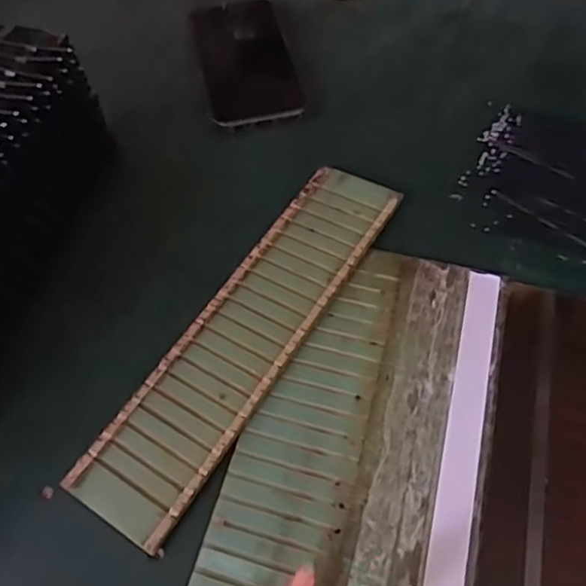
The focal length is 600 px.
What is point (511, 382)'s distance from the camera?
346mm

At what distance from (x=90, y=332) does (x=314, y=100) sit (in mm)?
252

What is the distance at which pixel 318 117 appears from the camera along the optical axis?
46.9cm

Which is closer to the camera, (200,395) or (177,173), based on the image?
(200,395)

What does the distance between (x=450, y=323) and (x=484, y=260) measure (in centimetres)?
5.7

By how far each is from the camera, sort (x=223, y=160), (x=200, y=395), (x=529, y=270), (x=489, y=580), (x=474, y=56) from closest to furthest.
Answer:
1. (x=489, y=580)
2. (x=200, y=395)
3. (x=529, y=270)
4. (x=223, y=160)
5. (x=474, y=56)

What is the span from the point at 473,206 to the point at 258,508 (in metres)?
0.249

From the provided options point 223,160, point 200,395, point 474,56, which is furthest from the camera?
point 474,56

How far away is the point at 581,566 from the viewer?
292 mm

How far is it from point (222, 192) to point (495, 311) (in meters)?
0.196

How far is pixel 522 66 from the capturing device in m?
0.510

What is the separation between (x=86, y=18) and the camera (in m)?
0.552

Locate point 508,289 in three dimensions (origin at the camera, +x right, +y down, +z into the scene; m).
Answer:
(0.133, -0.002, 0.379)

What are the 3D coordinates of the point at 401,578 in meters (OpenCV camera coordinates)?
(0.051, 0.134, 0.291)

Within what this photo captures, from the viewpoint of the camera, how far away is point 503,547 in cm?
29.8

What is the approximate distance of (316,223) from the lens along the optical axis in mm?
408

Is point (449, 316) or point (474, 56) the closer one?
point (449, 316)

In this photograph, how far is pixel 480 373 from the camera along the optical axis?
0.349 meters

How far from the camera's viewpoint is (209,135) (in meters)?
0.455

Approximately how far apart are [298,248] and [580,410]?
0.189 meters

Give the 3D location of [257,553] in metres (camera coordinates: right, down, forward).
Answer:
(-0.018, 0.127, 0.299)

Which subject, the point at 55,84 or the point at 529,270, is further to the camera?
the point at 529,270

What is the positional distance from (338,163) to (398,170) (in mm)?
44
